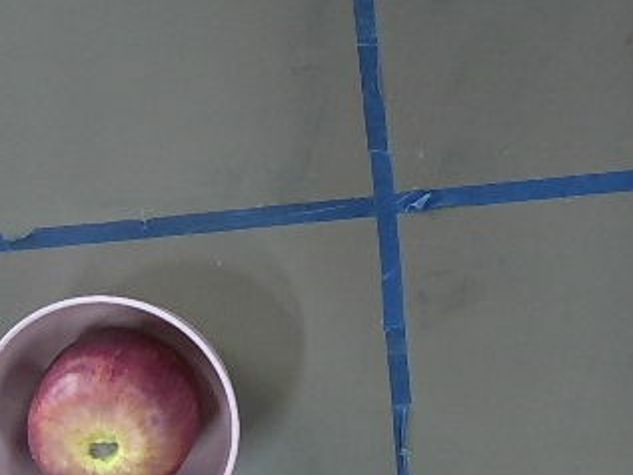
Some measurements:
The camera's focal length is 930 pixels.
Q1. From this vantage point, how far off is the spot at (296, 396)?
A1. 465 mm.

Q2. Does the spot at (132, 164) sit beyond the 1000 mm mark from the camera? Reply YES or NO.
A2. NO.

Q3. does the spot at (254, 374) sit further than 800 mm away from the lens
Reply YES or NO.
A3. NO.

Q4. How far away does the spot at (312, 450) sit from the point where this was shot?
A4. 467 mm.

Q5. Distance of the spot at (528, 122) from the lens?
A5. 443 mm.

